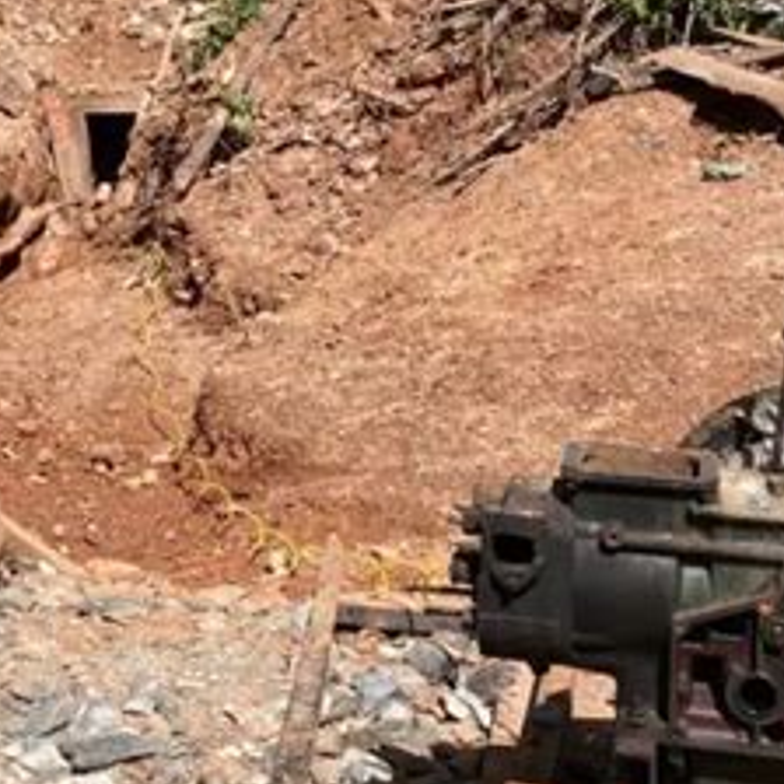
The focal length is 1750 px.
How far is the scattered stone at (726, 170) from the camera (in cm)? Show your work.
Edges: (699, 170), (748, 171)
True span ≈ 19.8 cm
Span in pixels = √((748 - 699)² + (171 - 170)²) = 49 px
Depth = focal length · true span / span in pixels = 1750 · 19.8 / 49 = 707.1 cm
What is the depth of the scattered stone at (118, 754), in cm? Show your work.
Edges: (63, 758), (163, 741)
True span ≈ 21.7 cm
Span in pixels = √((163 - 63)² + (758 - 741)²) = 101 px
Depth = focal length · true span / span in pixels = 1750 · 21.7 / 101 = 376.0 cm
